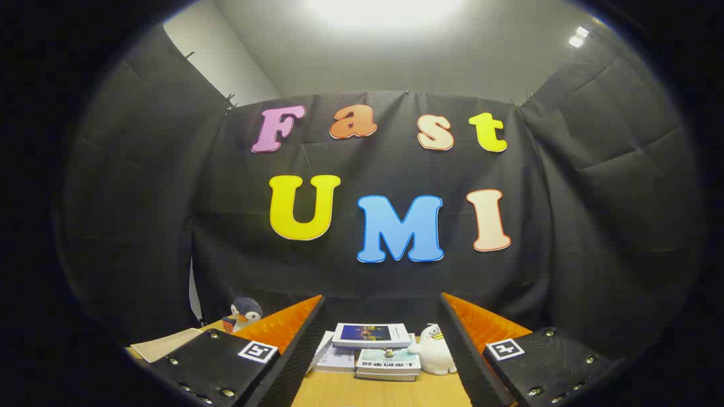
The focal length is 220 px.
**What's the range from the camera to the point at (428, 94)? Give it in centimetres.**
109.7 centimeters

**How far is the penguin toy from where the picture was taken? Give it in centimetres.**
49.6 centimeters

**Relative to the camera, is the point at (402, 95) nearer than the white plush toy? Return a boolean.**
false

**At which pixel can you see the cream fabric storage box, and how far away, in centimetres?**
not in frame

